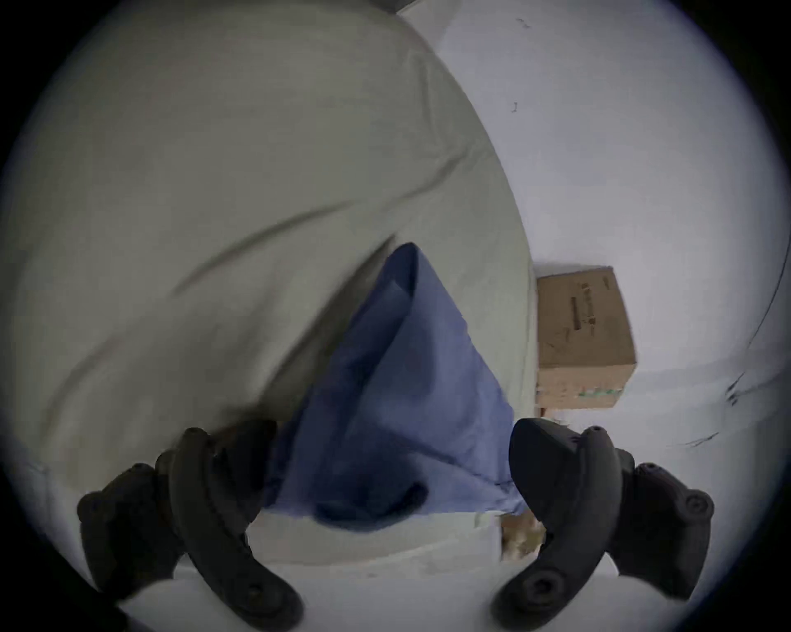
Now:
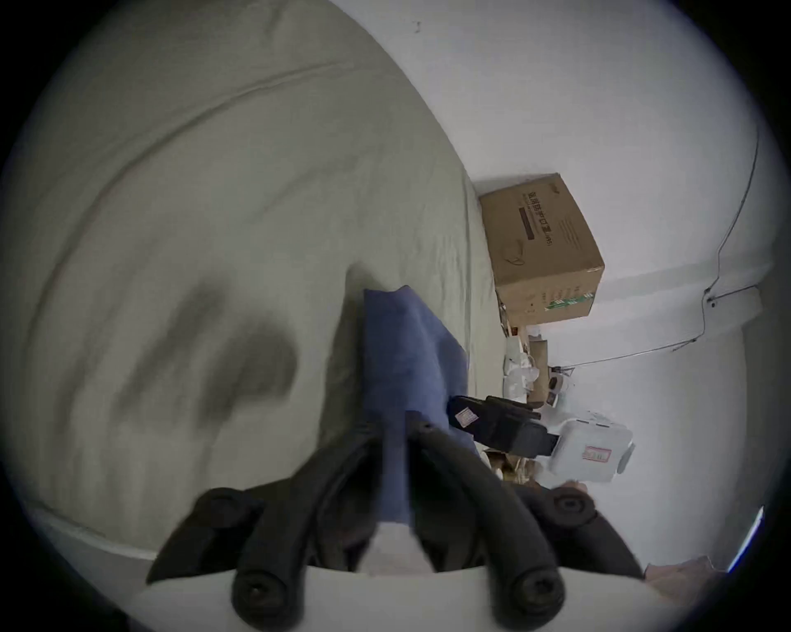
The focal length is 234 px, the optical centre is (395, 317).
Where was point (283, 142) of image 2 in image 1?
[454, 250]
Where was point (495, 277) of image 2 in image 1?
[538, 360]
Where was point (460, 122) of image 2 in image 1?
[535, 207]
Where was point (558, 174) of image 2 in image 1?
[611, 268]
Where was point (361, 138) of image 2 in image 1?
[485, 241]
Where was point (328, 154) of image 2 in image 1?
[472, 262]
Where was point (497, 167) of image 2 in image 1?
[559, 254]
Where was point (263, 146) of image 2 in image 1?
[446, 254]
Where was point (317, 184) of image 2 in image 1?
[468, 292]
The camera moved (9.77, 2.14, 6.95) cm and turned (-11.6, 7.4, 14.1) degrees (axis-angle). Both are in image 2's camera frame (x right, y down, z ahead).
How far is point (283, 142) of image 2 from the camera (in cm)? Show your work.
In image 1: (454, 250)
Lens distortion: too large to triangulate
Depth ≈ 14.1 cm
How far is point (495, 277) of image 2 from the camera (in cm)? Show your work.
In image 1: (538, 360)
Lens distortion: too large to triangulate
Depth ≈ 93.5 cm
